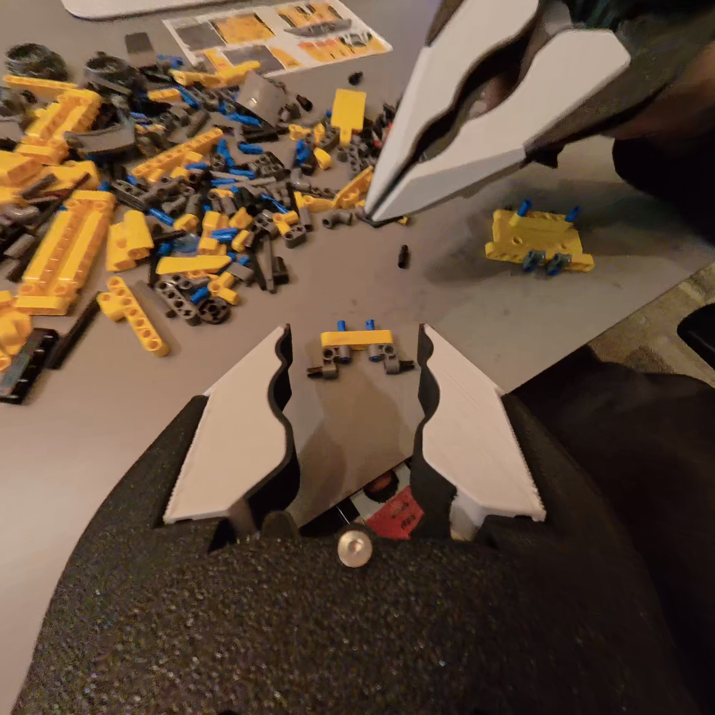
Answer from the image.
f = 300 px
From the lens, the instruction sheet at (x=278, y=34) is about 12.0 in away.
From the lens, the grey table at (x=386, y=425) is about 6.0 in away.
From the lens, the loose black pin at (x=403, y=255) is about 7.5 in away.
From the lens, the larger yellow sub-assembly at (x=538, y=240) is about 7.9 in away.
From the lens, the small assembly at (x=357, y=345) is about 6.4 in away.
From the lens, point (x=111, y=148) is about 8.0 in away.
